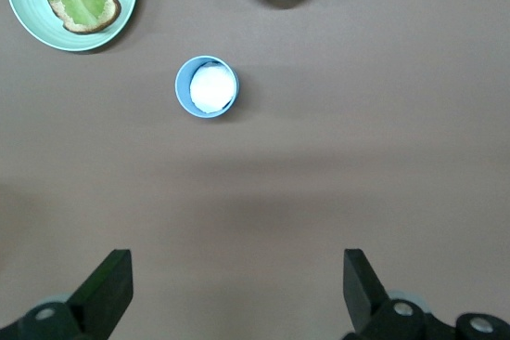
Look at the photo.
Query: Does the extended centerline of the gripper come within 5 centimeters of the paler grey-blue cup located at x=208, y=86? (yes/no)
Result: no
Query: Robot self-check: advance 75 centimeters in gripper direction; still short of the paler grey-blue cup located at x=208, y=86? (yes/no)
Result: no
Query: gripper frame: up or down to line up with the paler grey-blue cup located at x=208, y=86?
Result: up
